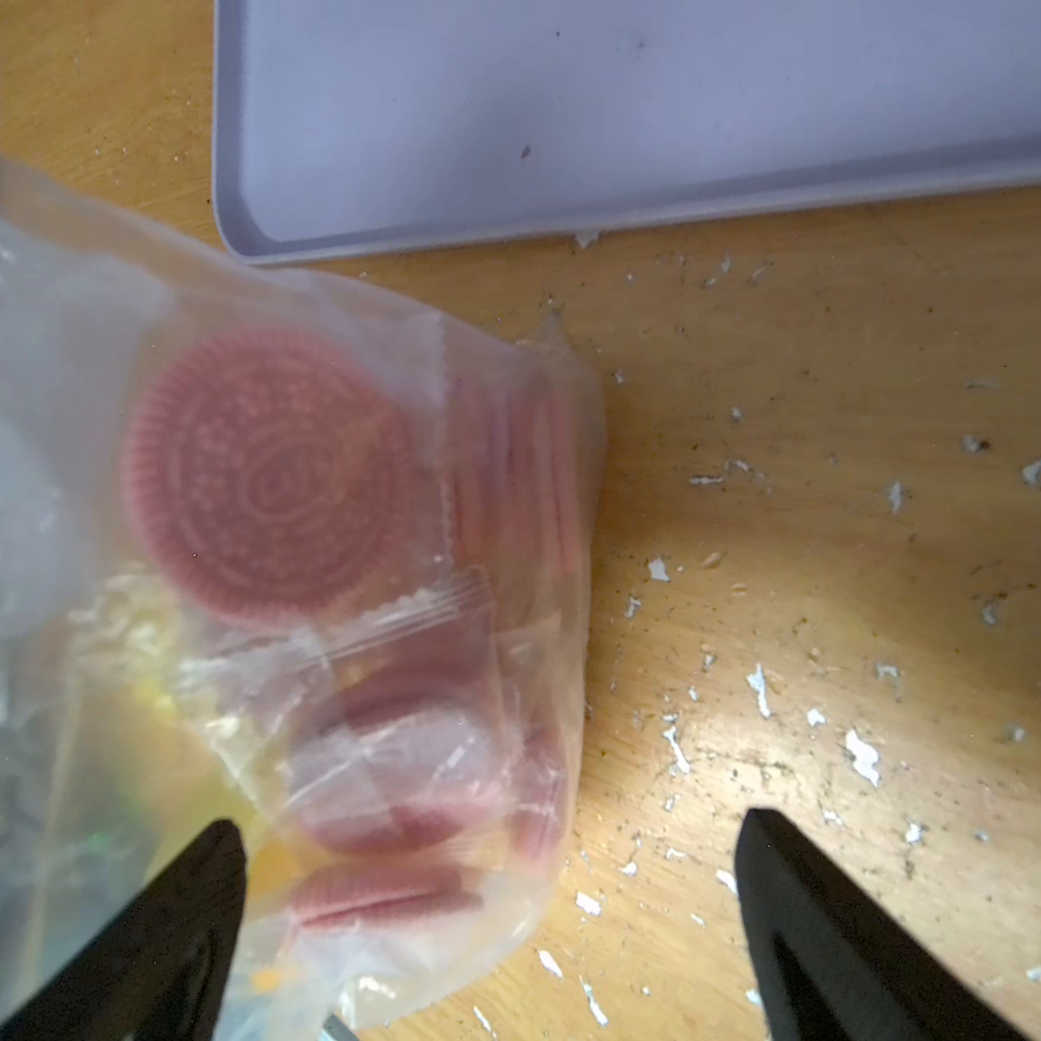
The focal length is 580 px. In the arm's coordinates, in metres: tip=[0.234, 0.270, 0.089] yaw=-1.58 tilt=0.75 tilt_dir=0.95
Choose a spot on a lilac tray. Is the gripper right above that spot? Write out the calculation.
Lilac tray: pixel (415, 124)
Where the gripper would land: (667, 697)
Error right in the image ~ -0.089 m
Error up in the image ~ 0.169 m
Image right, in the arm's axes = (cos(yaw), sin(yaw)) = (cos(-1.58), sin(-1.58)) = (-0.009, -1.000)
Image up, in the arm's axes = (-sin(yaw), cos(yaw)) = (1.000, -0.009)
Move = error right * image right + error up * image up = -0.089 * (-0.009, -1.000) + 0.169 * (1.000, -0.009) = (0.170, 0.087) m
Goal = tip + move = (0.234, 0.270) + (0.170, 0.087) = (0.404, 0.357) m
Distance to move = sqrt(0.170**2 + 0.087**2) = 0.191 m
Lined up (within 0.02 m)? 0.191 >= 0.02, so no
